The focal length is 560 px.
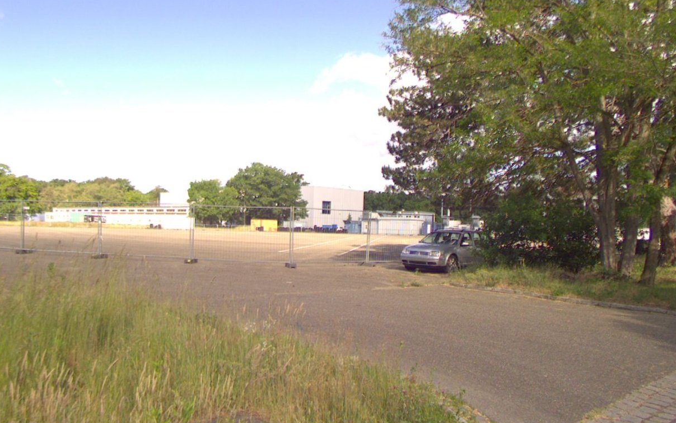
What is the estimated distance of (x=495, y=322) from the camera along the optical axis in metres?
9.09

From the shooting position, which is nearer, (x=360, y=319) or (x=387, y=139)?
(x=360, y=319)

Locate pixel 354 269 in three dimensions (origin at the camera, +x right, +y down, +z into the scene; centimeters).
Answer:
(50, 184, 1866)

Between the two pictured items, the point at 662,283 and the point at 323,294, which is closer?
the point at 323,294

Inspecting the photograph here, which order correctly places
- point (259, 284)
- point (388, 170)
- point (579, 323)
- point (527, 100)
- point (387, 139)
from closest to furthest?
point (579, 323)
point (259, 284)
point (527, 100)
point (388, 170)
point (387, 139)

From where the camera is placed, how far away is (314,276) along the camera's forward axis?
51.4ft

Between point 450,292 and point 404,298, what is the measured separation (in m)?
2.24

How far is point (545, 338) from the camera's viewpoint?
8.16 metres

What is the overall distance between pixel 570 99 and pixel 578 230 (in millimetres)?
5108

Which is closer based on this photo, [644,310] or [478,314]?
[478,314]

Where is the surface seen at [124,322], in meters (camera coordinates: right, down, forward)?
(-2.32, 1.16, 5.75)

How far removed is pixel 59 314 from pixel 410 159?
1968cm

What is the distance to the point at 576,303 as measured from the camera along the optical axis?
41.1ft

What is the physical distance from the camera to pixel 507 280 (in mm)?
15053

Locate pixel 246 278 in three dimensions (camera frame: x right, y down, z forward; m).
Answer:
(-2.38, 1.68, 14.26)

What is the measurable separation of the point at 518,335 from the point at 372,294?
4273mm

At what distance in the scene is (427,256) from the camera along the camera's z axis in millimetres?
18704

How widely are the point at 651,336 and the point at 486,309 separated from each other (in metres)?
2.58

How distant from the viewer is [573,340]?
8112mm

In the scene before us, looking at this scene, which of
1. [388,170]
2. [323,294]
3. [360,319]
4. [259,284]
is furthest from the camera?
[388,170]

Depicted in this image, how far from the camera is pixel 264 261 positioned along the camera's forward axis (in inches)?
797

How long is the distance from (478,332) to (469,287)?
6.88m

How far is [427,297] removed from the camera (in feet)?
39.8
